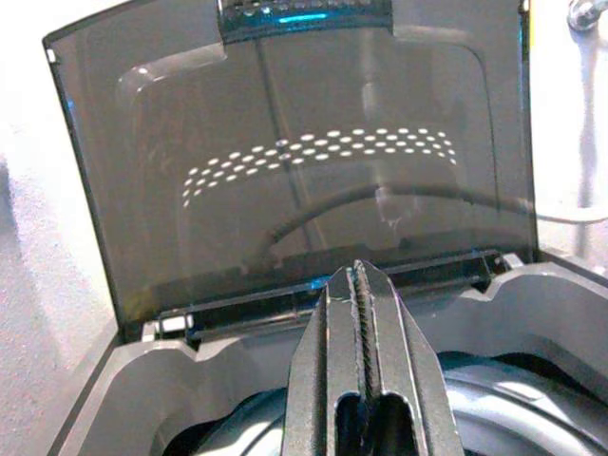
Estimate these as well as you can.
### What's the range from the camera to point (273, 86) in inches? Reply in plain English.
That's 13.7 in.

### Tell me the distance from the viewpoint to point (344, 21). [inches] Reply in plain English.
Roughly 13.4 in.

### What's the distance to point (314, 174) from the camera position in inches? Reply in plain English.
It's 14.9 in away.

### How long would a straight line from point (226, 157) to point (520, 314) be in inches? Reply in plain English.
Somewhere around 13.2 in.

